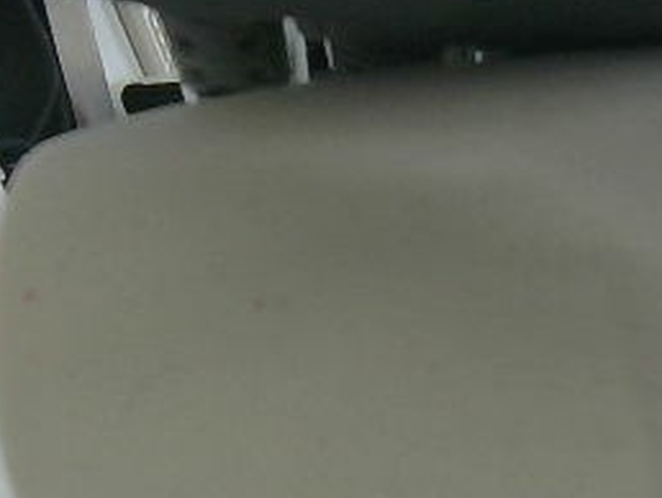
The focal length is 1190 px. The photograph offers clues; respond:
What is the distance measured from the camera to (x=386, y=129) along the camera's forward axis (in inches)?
4.35

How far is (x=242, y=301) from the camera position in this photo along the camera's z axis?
0.115 meters

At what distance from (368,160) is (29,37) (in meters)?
0.693

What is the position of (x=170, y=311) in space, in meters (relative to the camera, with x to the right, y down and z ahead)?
(-0.016, 0.006, 0.119)

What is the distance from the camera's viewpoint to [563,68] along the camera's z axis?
108 millimetres

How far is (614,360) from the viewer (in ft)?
0.335

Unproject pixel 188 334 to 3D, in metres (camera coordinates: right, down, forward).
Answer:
(-0.014, 0.009, 0.118)

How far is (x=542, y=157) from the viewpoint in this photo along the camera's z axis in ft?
0.339

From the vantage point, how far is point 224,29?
4.75 inches

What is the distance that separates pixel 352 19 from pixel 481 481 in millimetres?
43

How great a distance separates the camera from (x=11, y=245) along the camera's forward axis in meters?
0.127

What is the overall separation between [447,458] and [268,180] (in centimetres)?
3.1

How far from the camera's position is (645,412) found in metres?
0.101

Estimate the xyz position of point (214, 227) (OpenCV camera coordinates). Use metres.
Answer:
(-0.011, -0.002, 0.117)

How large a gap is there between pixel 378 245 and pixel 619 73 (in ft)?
0.086

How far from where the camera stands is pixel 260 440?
115 millimetres

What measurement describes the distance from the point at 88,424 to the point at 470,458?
0.041m
